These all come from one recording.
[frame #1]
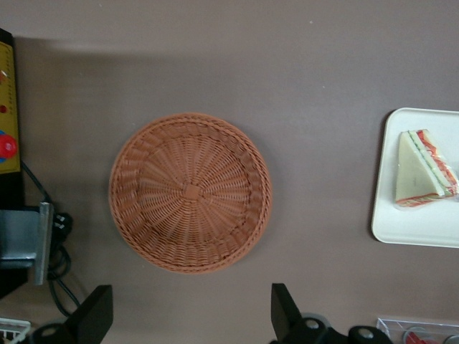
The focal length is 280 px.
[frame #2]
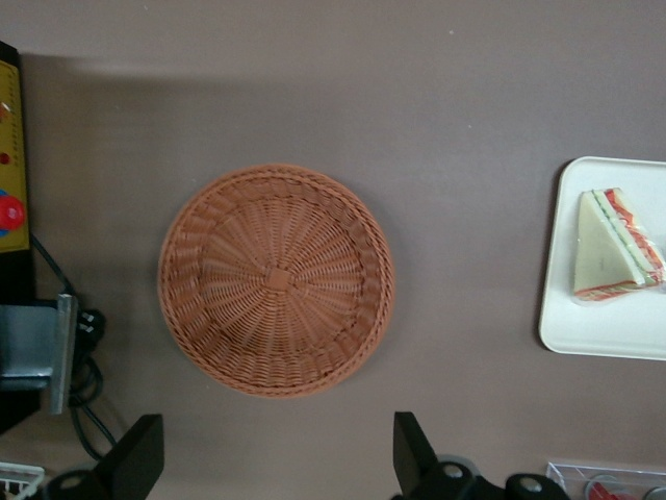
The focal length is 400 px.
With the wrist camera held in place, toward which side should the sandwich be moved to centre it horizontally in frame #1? Left.
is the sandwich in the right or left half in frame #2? Right.
